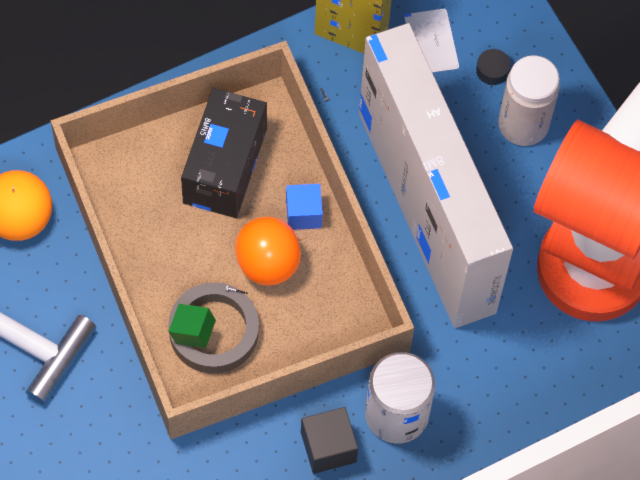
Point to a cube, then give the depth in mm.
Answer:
(329, 440), 2585 mm

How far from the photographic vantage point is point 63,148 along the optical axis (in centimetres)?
269.8

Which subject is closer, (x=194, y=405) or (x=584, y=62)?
(x=194, y=405)

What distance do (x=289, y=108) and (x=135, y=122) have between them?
0.19 meters

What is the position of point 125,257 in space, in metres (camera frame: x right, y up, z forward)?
(-0.231, -0.021, 2.722)

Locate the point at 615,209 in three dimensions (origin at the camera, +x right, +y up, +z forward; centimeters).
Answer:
(28.9, 3.0, 224.0)

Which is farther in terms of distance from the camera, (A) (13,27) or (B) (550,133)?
(A) (13,27)

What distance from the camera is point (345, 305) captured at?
106.49 inches

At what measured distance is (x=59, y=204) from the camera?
9.026 ft

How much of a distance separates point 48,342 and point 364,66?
1.609ft

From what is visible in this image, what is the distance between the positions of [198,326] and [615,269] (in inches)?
18.87

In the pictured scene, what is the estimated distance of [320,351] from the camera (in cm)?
268.1

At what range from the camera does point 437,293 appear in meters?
2.72

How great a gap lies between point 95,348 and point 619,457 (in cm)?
64.1

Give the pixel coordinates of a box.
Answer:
[433,176]

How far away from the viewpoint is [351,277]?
2.72m

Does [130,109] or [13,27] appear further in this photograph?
[13,27]

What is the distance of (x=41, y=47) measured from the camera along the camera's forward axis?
361.4 centimetres

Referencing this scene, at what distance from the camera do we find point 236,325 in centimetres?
269.1
